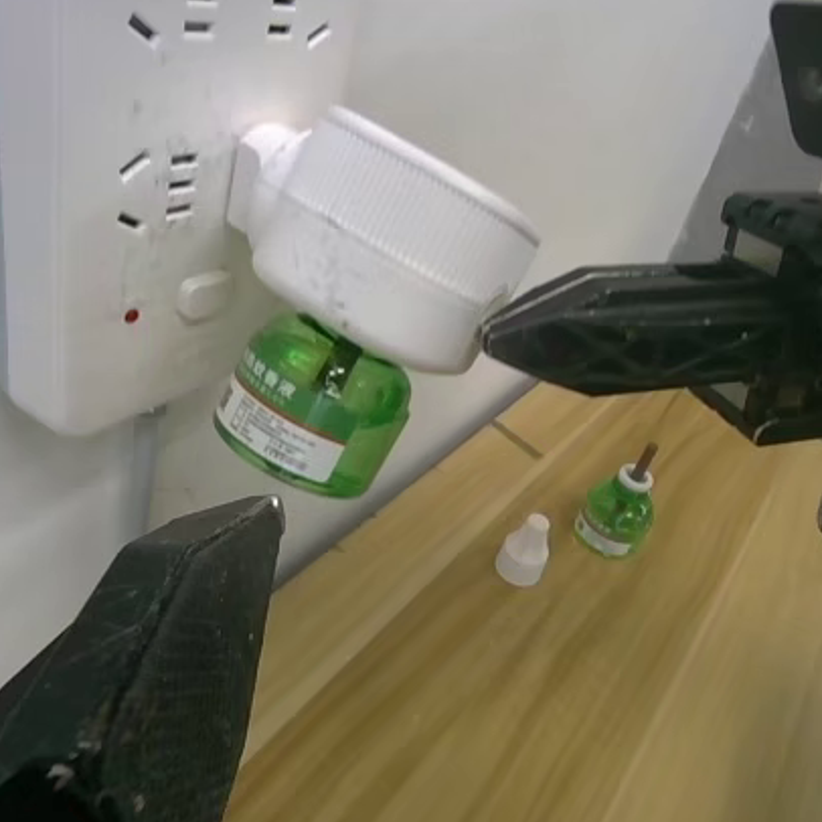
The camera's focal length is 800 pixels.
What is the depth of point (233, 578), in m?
0.084
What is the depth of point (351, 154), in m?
0.170
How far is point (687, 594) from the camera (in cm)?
48.3
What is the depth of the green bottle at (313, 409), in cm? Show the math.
Actual size ~ 4.3 cm
Opposite edges: (240, 368), (390, 453)
Size in the image = sqrt((390 - 240)**2 + (453 - 368)**2) = 172 px
Distance = focal length * actual size / size in the image = 800 * 4.3 / 172 = 20.0 cm
